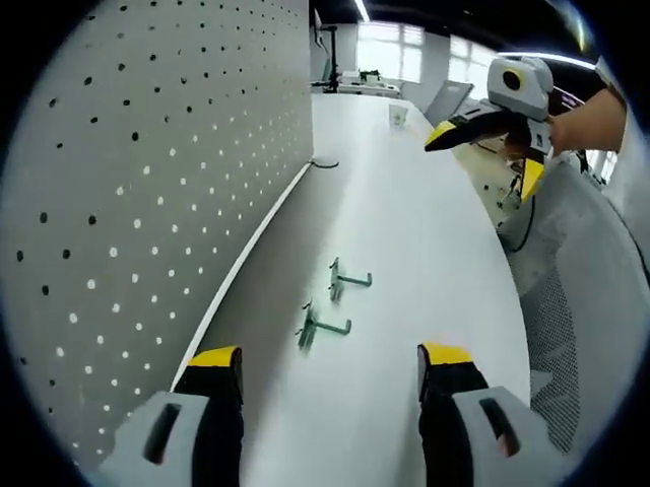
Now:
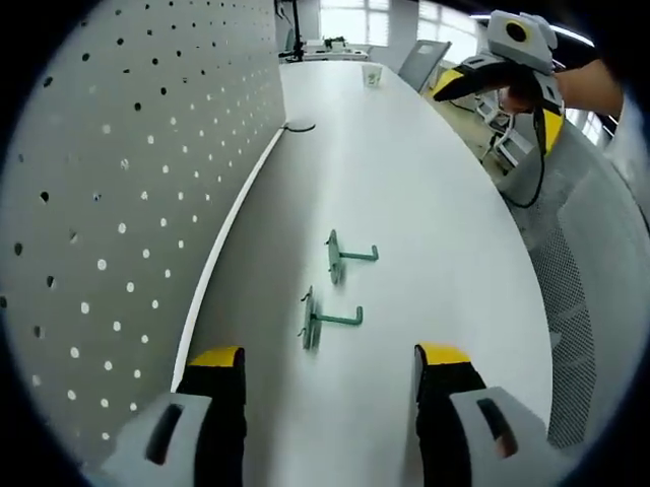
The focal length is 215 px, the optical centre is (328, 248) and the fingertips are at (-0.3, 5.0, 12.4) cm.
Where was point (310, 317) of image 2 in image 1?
[307, 322]
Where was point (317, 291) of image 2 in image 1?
[316, 303]
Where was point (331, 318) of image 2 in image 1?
[325, 325]
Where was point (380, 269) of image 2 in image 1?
[373, 292]
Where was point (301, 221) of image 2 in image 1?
[312, 248]
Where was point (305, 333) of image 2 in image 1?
[301, 333]
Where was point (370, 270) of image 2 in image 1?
[364, 293]
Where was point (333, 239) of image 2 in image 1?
[336, 265]
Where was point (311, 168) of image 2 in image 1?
[329, 203]
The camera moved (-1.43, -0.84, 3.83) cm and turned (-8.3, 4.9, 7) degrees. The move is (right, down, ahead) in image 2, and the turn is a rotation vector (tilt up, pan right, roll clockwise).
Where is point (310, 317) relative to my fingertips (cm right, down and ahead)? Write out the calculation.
Match in image 1: (307, 322)
Lens distortion: small
Corrected for the turn = (307, 322) rotated by (8.3, -4.9, -7) degrees = (297, 292)
Shift in y = 292 - 317 = -25 px
Pixels from centre = 292 - 248 = 44 px
Depth = (focal length × move down - pixels from centre × move ahead) / shift = (215 × (-0.84) - 44 × 3.83) / (-25) = (-180.6 - 168.52) / (-25) = -349.12 / (-25) = 14.0 cm
Right of the camera ≈ -1.2 cm
Down from the camera ≈ 4.7 cm
Offset = (right, down, depth) - fingertips = (-1.2, 4.7, 14.0) - (-0.3, 5.0, 12.4) = (-0.9, -0.3, 1.6) cm
Would the fingertips close on that exact spot? no
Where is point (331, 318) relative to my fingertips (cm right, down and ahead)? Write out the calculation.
Match in image 1: (325, 325)
Lens distortion: small
Corrected for the turn = (325, 325) rotated by (8.3, -4.9, -7) degrees = (314, 293)
Shift in y = 293 - 318 = -25 px
Pixels from centre = 293 - 248 = 45 px
Depth = (focal length × move down - pixels from centre × move ahead) / shift = (215 × (-0.84) - 45 × 3.83) / (-25) = (-180.6 - 172.35) / (-25) = -352.95 / (-25) = 14.1 cm
Right of the camera = (x - centre x) × depth / focal length = (331 - 328) × 14.1 / 215 = 0.2 cm
Down from the camera = (y - centre y) × depth / focal length = (318 - 248) × 14.1 / 215 = 4.6 cm
Offset = (right, down, depth) - fingertips = (0.2, 4.6, 14.1) - (-0.3, 5.0, 12.4) = (0.5, -0.4, 1.7) cm
Would the fingertips close on that exact spot? no
